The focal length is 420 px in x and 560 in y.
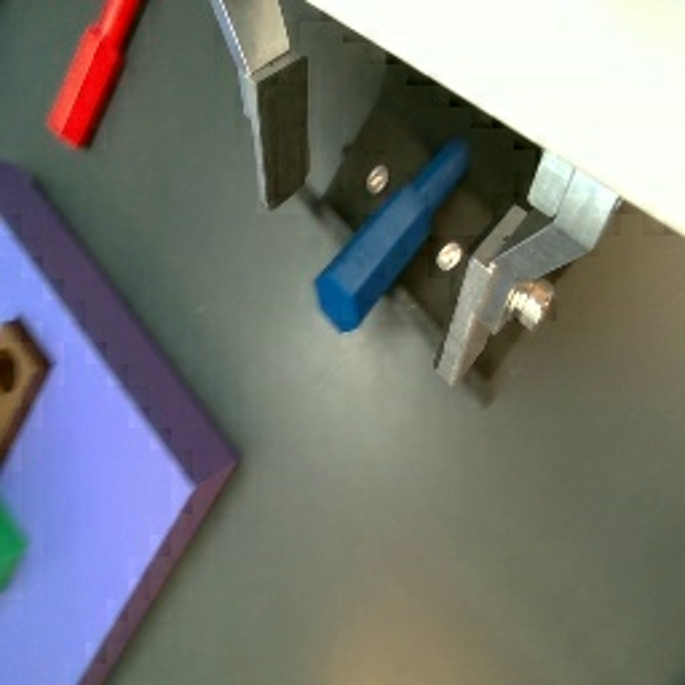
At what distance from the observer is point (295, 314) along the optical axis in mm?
254

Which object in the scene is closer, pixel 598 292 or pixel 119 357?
pixel 598 292

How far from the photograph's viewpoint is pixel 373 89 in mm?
239

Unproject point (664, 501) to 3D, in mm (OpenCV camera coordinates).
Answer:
(164, 58, 206)

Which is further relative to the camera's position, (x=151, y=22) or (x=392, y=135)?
(x=151, y=22)

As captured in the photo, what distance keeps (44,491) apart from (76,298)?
8.5 cm

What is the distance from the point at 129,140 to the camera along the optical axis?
11.05 inches

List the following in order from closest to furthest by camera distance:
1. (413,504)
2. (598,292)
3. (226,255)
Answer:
1. (598,292)
2. (413,504)
3. (226,255)

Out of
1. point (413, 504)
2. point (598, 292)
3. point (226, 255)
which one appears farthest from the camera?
point (226, 255)

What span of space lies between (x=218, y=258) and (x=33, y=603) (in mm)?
187

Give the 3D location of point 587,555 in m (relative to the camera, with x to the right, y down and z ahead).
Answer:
(0.131, 0.082, 0.216)

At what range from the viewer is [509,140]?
19.2cm

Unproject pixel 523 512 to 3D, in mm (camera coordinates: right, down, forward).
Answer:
(101, 67, 223)

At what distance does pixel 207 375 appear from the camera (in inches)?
10.62

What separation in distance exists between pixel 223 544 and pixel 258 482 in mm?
40

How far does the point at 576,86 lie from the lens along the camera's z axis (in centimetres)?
6.4

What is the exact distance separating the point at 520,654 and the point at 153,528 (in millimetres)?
203

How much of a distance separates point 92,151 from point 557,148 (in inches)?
12.20

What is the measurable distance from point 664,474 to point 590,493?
34 millimetres

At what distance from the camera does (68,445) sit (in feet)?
0.77

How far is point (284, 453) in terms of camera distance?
0.26m

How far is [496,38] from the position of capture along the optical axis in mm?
69
